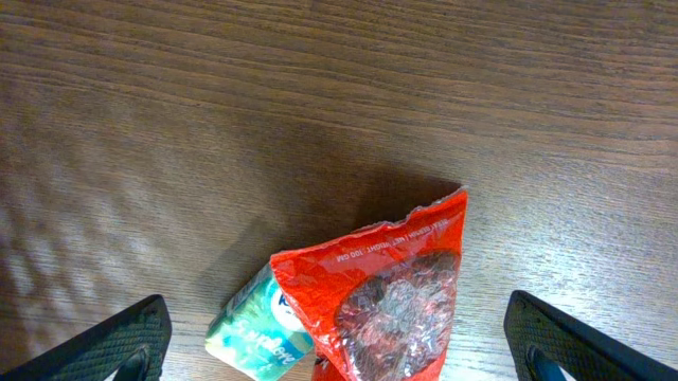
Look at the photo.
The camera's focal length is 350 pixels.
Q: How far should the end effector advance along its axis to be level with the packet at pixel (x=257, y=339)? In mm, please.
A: 70 millimetres.
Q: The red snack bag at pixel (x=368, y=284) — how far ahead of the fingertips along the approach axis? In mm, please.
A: 53 millimetres.
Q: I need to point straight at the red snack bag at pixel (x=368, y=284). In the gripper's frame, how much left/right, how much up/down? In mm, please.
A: Right 14 millimetres / down 36 millimetres.
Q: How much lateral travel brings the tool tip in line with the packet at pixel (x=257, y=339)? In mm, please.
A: Left 47 millimetres.
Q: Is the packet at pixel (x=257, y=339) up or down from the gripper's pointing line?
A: Down.
